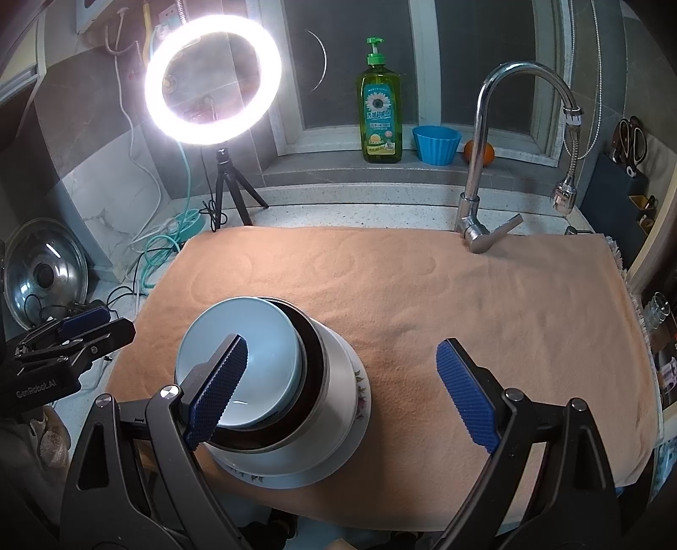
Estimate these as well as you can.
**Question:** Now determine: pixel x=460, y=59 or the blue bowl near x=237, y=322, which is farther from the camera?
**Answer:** Pixel x=460, y=59

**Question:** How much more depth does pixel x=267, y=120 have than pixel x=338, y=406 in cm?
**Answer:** Around 35.6 centimetres

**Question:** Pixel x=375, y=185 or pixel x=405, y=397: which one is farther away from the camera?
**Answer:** Pixel x=375, y=185

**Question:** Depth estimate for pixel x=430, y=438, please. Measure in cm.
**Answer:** Around 21.5 centimetres

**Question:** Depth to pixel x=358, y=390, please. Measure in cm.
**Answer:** Around 23.1 centimetres

